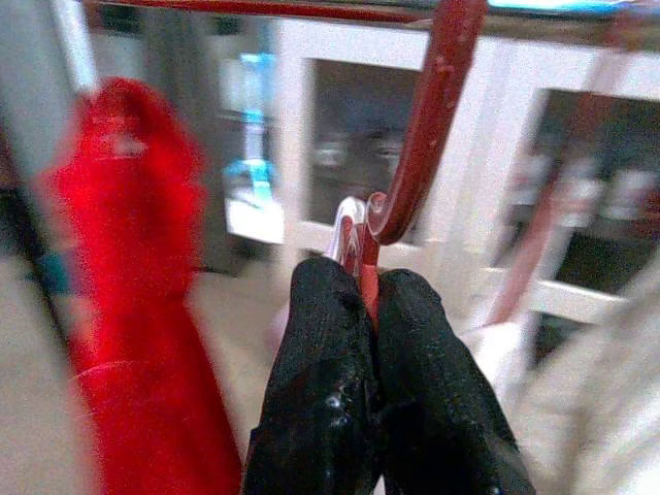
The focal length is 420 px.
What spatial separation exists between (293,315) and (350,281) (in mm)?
13

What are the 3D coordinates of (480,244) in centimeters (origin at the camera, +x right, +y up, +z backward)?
(27.3, -0.6, -74.2)

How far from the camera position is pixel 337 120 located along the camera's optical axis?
2.548ft

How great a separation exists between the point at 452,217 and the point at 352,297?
69.6 cm

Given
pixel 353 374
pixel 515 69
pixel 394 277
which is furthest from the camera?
pixel 515 69

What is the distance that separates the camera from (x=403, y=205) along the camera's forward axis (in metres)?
0.08

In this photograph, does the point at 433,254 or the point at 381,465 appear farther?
the point at 433,254

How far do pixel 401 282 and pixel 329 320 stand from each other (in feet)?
0.06

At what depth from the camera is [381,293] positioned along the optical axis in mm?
81

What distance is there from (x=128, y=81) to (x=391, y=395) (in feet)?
1.04

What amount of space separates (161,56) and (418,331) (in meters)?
1.16

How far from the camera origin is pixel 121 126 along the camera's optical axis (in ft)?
0.88

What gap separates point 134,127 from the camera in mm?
278

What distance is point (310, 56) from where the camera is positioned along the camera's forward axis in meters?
0.71

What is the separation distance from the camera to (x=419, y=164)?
0.225ft

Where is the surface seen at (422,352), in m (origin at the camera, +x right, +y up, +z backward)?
(0.015, -0.017, -0.065)

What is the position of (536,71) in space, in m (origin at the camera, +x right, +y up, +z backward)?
(0.294, 0.239, -0.580)

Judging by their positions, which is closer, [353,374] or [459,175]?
[353,374]

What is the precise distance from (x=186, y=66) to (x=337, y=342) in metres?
1.12

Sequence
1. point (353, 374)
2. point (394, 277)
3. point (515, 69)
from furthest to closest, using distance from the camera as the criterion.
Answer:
point (515, 69)
point (394, 277)
point (353, 374)

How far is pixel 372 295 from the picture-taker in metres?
0.08

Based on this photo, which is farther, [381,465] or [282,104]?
[282,104]

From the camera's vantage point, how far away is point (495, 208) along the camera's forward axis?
69.8cm
